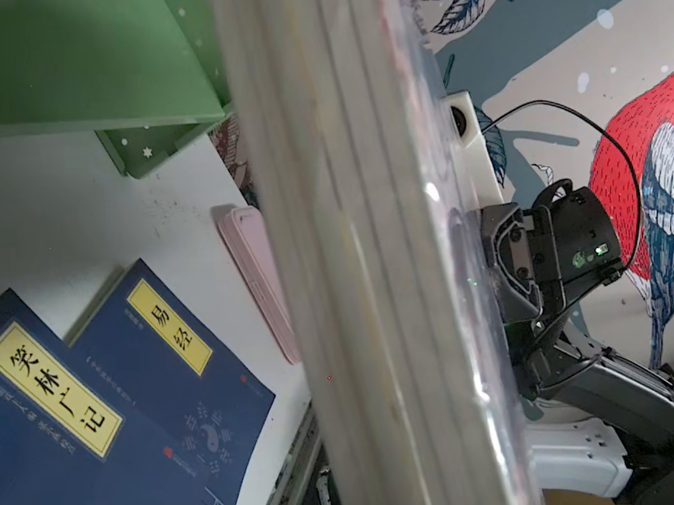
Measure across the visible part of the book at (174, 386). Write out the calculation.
True span ≈ 18.2 cm
Endpoints: (99, 309), (248, 462)
Span in the image = sqrt((248 - 99)^2 + (462 - 309)^2) = 214 px
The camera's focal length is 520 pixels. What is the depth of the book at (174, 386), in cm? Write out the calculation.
Distance from the camera = focal length * true span / span in the image = 520 * 18.2 / 214 = 44.2 cm
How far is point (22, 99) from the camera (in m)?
0.259
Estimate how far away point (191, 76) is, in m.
0.470
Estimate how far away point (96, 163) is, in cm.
50.8
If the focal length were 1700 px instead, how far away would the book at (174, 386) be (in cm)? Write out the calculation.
Distance from the camera = focal length * true span / span in the image = 1700 * 18.2 / 214 = 144.6 cm
